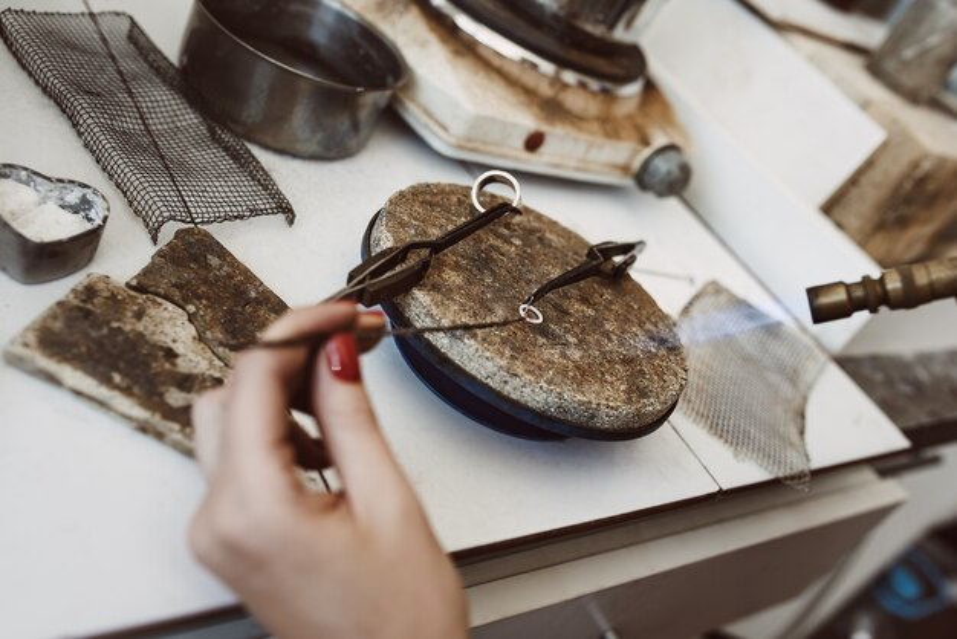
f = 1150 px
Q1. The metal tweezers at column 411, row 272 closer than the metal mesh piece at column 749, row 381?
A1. yes

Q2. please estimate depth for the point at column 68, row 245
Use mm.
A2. Depth: 440mm.

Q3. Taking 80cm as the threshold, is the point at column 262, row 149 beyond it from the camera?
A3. no

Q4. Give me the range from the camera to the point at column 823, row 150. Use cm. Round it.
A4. Looks like 73cm.

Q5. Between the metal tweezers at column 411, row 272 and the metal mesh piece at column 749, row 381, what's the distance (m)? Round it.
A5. Approximately 0.22m.

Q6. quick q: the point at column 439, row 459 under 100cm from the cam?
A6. yes

